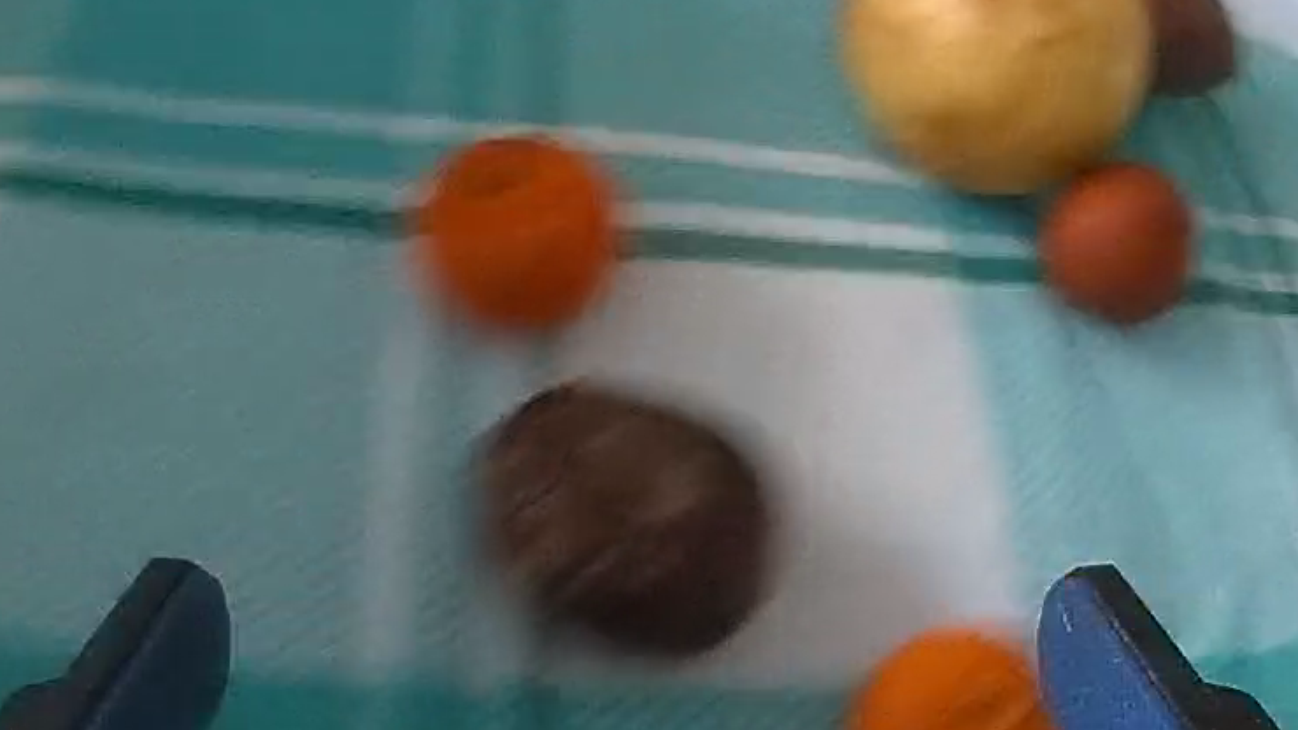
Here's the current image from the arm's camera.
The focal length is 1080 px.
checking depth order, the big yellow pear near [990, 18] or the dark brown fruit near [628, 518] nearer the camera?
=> the dark brown fruit
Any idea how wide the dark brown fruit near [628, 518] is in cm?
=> approx. 4.2 centimeters
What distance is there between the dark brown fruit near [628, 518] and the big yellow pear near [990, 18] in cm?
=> approx. 11.1 centimeters
